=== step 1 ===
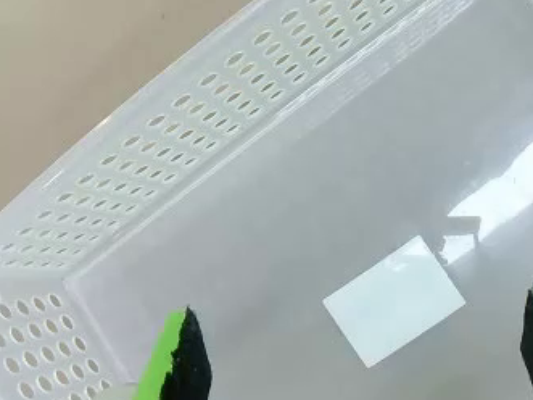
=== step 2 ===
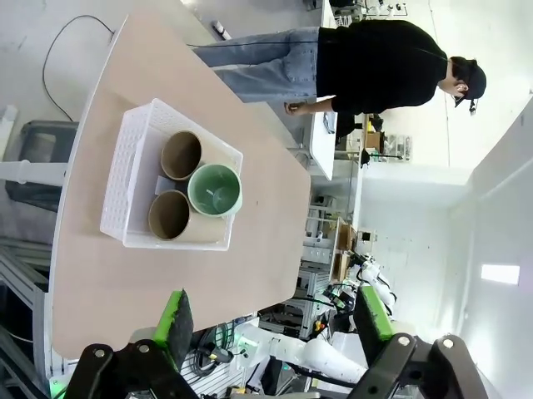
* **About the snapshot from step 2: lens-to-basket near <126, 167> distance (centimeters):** 41.0
